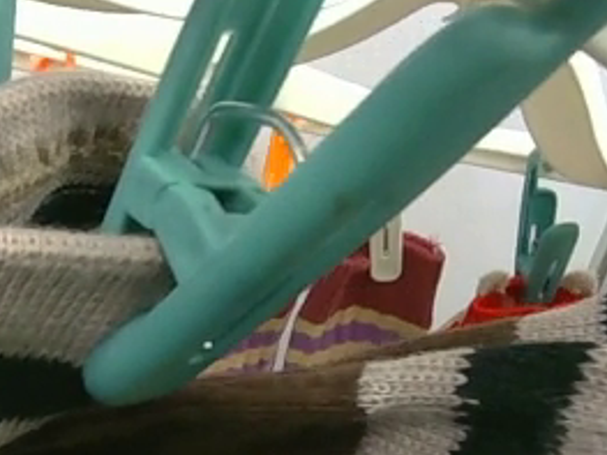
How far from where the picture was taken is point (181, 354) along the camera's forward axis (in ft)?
0.294

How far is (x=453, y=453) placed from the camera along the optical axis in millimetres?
86

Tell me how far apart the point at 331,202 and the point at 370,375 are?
0.021 m

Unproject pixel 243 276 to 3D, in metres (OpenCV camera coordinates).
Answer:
(-0.006, 0.005, 0.084)

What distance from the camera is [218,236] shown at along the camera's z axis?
87 mm

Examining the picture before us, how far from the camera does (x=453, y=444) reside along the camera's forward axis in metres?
0.086

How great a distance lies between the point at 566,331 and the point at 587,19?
0.103 feet

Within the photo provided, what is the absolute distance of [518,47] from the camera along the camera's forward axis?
7.3 cm

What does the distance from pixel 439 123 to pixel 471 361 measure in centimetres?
2.4

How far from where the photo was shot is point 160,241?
0.299 feet

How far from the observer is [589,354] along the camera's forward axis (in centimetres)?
8.1

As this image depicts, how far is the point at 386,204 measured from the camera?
0.262 ft

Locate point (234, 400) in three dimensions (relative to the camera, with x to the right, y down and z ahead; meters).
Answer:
(-0.008, 0.019, 0.099)

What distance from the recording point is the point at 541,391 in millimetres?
82

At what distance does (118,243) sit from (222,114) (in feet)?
0.055

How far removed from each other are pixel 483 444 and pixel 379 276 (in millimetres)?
356

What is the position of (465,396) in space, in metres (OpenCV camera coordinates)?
(0.015, 0.016, 0.085)
